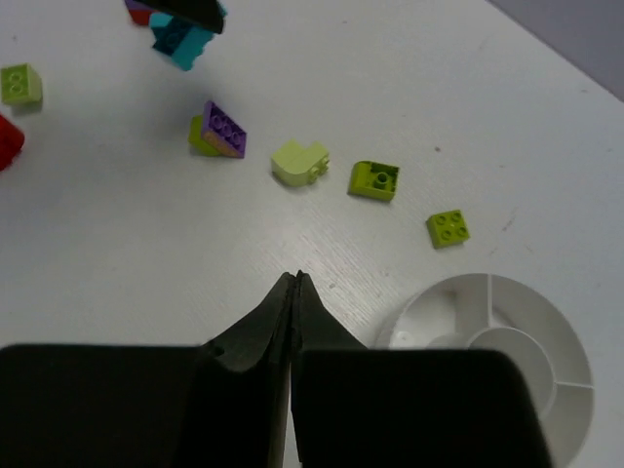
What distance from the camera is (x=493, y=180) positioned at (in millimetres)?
416

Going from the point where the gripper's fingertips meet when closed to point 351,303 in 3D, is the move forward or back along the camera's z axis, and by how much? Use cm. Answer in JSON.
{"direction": "forward", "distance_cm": 22.4}

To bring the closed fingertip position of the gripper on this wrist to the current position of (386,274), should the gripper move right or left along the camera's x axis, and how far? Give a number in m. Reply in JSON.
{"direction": "right", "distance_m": 0.081}

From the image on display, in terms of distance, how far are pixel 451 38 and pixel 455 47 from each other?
0.55 inches

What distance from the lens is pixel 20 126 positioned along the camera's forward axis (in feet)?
1.403

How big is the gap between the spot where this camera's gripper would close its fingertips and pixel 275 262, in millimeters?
238

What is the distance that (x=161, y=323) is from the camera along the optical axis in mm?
365

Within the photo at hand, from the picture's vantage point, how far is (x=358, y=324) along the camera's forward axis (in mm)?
368

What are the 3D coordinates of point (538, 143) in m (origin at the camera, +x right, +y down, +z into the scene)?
(0.258, -0.109, 0.431)

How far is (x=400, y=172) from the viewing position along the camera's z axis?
41.7cm

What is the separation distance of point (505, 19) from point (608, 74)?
0.460ft

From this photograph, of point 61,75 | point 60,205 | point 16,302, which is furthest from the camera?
point 61,75

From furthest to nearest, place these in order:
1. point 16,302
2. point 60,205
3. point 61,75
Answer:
point 61,75, point 60,205, point 16,302

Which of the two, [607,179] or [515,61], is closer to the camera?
[607,179]

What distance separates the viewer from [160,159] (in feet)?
1.371

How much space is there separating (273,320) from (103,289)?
341 mm

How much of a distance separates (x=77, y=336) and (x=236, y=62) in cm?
34.7

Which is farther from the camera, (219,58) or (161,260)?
(219,58)

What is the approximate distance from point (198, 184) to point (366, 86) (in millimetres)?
226

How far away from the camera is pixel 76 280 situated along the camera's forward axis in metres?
0.377

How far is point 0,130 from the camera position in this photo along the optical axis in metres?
0.390

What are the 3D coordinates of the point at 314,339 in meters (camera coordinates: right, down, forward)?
(0.000, 0.022, 0.085)

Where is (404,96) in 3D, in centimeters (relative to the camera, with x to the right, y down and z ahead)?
(10.8, -16.9, 44.7)

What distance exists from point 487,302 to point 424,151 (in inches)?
7.92

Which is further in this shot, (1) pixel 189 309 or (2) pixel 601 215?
(2) pixel 601 215

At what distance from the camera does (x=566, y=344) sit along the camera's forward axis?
0.288 metres

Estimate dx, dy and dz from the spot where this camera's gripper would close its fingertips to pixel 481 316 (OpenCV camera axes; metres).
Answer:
(0.136, 0.042, 0.142)
